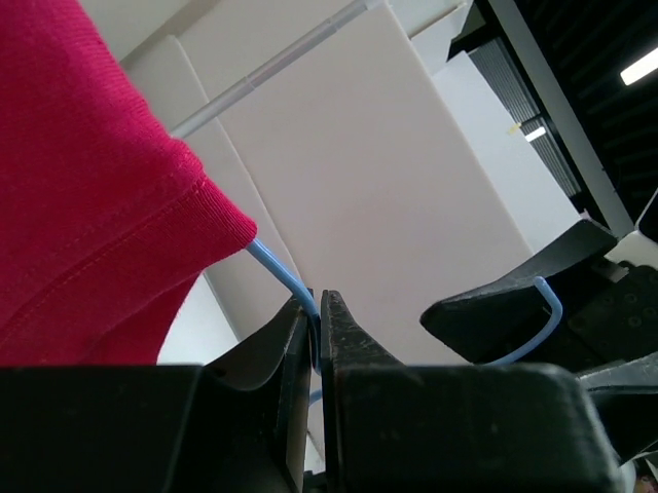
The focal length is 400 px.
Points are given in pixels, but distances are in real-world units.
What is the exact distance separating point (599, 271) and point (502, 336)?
0.062m

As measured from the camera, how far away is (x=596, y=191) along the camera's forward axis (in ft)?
10.975

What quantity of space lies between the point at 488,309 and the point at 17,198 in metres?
0.172

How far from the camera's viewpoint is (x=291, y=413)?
8.0 cm

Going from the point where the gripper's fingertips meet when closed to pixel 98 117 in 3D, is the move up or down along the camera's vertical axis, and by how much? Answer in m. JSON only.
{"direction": "up", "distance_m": 0.046}

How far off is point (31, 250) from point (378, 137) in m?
0.667

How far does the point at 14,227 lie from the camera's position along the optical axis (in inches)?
3.64

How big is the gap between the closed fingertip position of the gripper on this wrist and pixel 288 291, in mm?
623

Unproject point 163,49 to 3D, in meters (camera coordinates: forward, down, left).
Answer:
(0.767, -0.390, 0.323)

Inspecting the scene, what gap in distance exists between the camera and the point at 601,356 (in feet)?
0.628

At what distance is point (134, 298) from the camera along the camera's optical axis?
0.104m

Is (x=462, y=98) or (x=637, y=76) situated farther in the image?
(x=637, y=76)

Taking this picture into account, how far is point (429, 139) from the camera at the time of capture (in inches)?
27.31

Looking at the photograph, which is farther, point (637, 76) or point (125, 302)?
point (637, 76)

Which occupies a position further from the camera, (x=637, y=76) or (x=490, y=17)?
(x=490, y=17)

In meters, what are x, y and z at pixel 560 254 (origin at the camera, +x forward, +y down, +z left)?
(0.206, 0.001, -0.118)

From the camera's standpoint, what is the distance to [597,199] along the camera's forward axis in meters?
3.349

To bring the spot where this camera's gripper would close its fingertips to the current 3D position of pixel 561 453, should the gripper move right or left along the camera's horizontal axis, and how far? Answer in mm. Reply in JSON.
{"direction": "right", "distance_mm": 23}

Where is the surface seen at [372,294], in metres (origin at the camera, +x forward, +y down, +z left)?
(0.737, 0.077, -0.075)

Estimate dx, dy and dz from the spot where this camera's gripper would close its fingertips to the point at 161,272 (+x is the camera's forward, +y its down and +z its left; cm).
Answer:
(-4.8, -1.1, 3.7)

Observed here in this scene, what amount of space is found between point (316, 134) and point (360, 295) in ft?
1.002

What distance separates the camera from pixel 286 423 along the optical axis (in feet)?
0.234

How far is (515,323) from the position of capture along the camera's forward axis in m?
0.195

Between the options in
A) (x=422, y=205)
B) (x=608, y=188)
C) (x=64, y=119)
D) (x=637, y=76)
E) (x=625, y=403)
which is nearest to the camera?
(x=64, y=119)

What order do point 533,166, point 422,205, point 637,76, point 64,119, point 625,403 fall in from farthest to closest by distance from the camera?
1. point 637,76
2. point 533,166
3. point 422,205
4. point 625,403
5. point 64,119

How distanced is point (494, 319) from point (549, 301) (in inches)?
1.19

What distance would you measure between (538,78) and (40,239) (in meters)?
3.967
